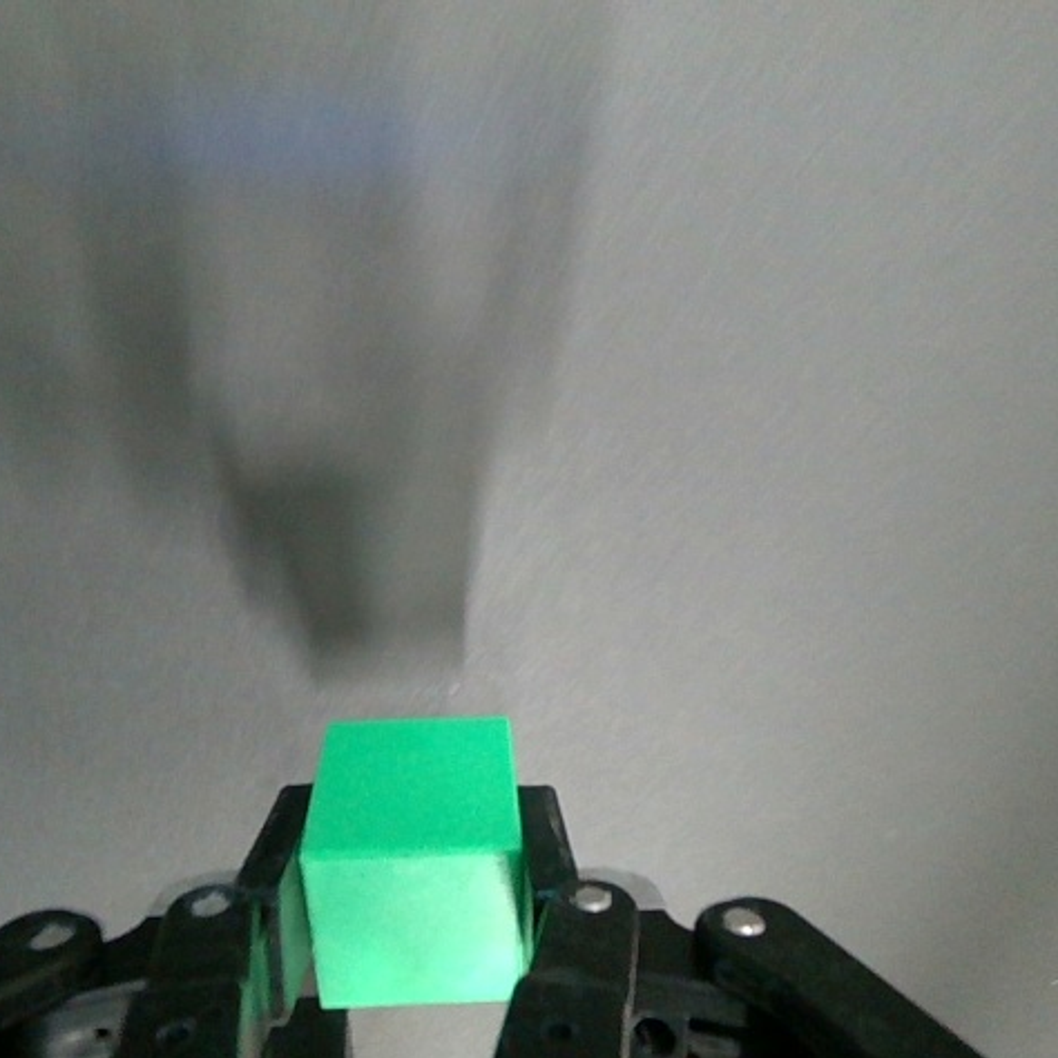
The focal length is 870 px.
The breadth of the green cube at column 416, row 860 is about 0.034 metres.
